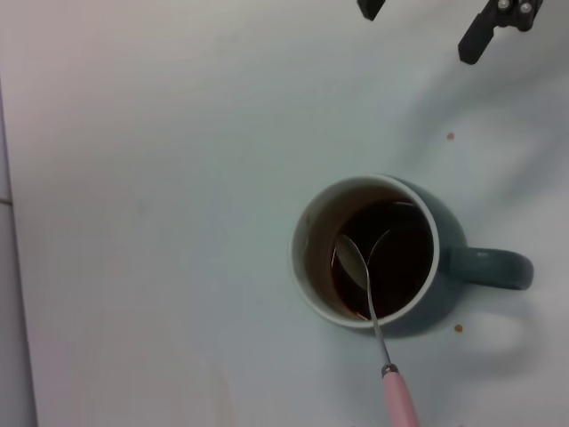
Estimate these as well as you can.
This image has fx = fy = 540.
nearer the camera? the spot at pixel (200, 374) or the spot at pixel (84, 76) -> the spot at pixel (200, 374)
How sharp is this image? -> Slightly blurry and soft
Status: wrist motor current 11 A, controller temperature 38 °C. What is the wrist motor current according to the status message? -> The wrist motor current is 11 A.
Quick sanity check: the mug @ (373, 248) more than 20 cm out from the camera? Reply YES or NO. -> YES
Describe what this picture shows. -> A mug of dark liquid with a pink-handled spoon in it sits on a pale surface, with dark gripper parts at the top edge.
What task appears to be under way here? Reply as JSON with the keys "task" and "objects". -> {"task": "possibly stirring a drink or picking up the spoon", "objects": ["mug", "spoon"]}
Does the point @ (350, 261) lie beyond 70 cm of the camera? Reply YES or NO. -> NO
